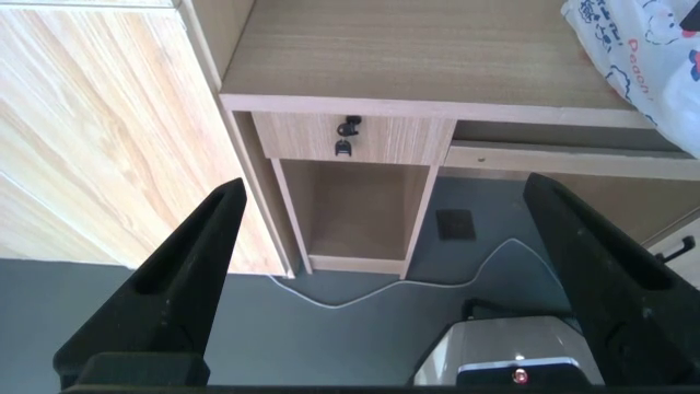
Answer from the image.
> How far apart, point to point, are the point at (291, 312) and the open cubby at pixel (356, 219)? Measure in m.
around 0.318 m
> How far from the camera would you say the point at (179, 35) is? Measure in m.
around 0.394 m
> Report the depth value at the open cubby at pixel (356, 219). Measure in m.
around 1.029 m
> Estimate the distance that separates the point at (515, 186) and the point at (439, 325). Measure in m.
around 0.559 m
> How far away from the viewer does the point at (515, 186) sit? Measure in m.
around 1.226 m
